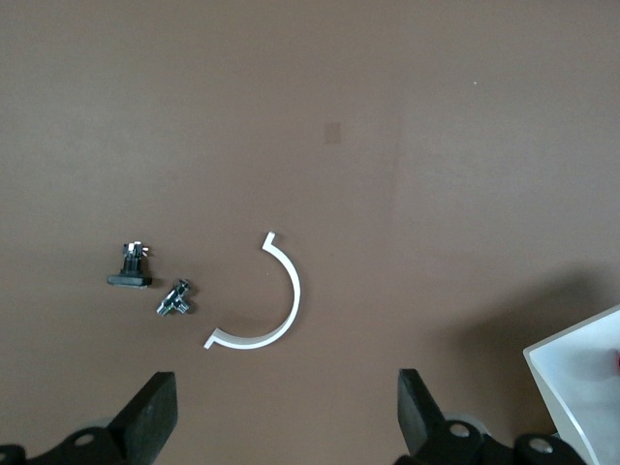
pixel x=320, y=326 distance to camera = 22 inches
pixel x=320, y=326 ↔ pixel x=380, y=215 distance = 7 inches
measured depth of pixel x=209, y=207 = 21 inches
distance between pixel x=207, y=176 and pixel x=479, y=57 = 17 inches
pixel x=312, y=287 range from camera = 22 inches
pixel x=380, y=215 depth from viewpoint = 22 inches
